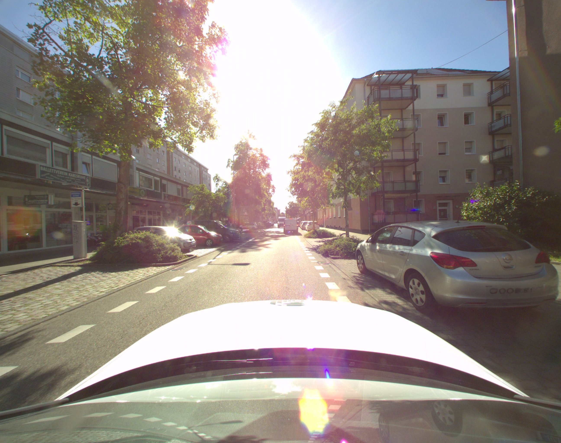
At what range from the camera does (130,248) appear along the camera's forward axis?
28.1 ft

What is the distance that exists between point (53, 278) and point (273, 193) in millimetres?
66528

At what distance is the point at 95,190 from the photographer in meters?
15.3

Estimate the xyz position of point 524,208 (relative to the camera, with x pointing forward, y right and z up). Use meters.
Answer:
(7.85, 8.97, 0.44)

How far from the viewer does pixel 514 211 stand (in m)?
7.68

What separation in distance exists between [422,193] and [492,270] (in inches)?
825

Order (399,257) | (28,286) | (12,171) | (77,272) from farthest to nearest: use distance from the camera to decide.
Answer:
(12,171) > (77,272) > (28,286) > (399,257)

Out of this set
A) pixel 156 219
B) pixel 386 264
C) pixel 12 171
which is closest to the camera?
pixel 386 264

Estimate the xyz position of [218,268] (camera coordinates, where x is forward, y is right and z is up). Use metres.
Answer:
(7.21, -2.26, -1.64)

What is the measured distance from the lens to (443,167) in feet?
67.7

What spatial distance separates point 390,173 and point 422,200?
4165mm

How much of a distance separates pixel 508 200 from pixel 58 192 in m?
22.6

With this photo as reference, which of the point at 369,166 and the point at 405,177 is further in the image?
the point at 405,177

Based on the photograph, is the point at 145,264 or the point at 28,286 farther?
the point at 145,264

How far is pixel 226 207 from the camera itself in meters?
32.0

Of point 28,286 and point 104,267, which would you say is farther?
point 104,267

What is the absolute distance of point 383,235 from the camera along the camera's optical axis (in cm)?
507

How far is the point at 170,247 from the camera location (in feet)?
32.3

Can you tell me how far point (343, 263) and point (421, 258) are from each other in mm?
4228

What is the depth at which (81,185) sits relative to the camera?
12.2m

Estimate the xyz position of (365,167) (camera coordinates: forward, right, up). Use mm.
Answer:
(8525, 3297, 2123)

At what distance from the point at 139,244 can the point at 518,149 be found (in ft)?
57.3

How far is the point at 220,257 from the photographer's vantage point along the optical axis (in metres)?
9.74
